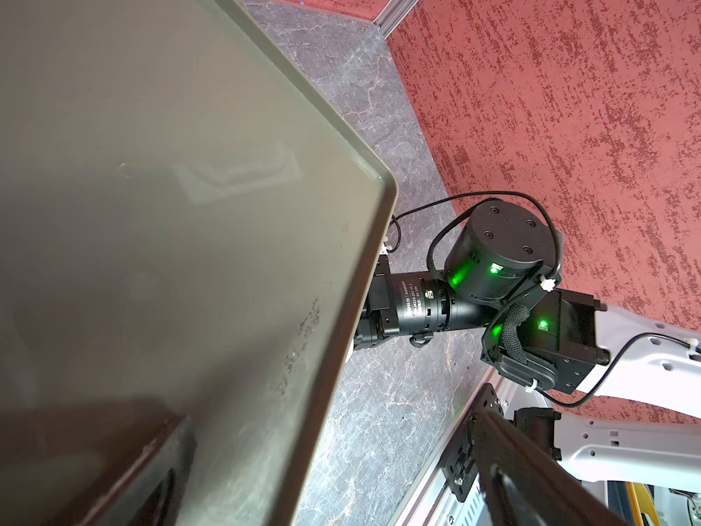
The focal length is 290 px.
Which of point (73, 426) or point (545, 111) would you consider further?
point (545, 111)

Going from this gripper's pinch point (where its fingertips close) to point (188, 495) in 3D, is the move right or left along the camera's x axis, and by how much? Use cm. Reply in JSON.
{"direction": "left", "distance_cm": 4.7}

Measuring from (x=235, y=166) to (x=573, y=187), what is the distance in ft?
2.186

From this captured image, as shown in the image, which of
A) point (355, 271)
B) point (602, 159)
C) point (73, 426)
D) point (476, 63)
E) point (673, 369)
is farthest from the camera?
point (476, 63)

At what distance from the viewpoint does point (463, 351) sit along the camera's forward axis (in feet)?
1.914

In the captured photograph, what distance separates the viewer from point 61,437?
78 millimetres

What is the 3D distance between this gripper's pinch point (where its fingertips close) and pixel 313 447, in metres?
0.031

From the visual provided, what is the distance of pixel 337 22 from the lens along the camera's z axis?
0.563 meters

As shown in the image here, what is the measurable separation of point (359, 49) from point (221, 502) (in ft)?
2.258

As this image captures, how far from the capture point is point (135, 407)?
9.0cm

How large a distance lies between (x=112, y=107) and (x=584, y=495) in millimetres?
173

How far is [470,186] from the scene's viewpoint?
0.707 meters

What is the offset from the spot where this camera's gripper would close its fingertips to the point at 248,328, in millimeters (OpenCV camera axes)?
(-36, -25, 23)

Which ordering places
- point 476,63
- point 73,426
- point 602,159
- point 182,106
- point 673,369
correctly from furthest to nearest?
point 476,63, point 602,159, point 673,369, point 182,106, point 73,426

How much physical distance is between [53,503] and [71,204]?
80 millimetres

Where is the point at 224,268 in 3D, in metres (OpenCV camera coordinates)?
(-0.052, 0.002, 0.117)

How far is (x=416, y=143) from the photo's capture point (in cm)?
64.6

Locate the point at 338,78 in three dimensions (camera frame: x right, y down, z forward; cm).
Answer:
(-2.3, -31.0, 52.6)

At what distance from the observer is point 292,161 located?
0.149 metres

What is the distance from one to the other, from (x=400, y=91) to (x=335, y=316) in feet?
2.098

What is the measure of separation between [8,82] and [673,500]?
1.634 meters

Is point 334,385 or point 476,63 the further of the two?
point 476,63

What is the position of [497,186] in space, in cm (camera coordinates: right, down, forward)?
(32.0, -15.8, 67.2)

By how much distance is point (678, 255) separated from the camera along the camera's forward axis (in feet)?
1.743

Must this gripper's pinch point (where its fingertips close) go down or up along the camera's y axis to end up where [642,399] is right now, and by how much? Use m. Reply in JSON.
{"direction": "down", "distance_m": 0.049}

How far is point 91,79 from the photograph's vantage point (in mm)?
100

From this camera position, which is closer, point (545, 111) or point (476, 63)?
point (545, 111)
